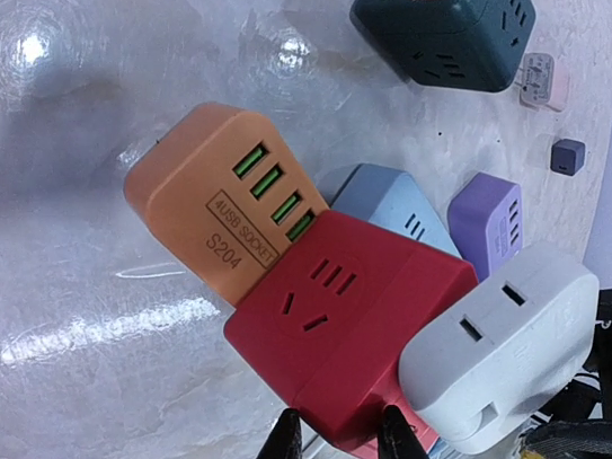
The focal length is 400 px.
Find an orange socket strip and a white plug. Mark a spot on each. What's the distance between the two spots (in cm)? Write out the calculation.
Orange socket strip: pixel (222, 191), depth: about 11.3 cm
White plug: pixel (499, 353), depth: about 8.0 cm
Gap across the image: about 7.9 cm
Depth gap = 11.3 - 8.0 = 3.3 cm
Total distance = sqrt(gap across the image^2 + depth gap^2) = sqrt(7.9^2 + 3.3^2) = 8.6 cm
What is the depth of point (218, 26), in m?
0.125
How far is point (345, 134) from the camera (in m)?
0.178
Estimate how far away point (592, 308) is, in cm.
8.9
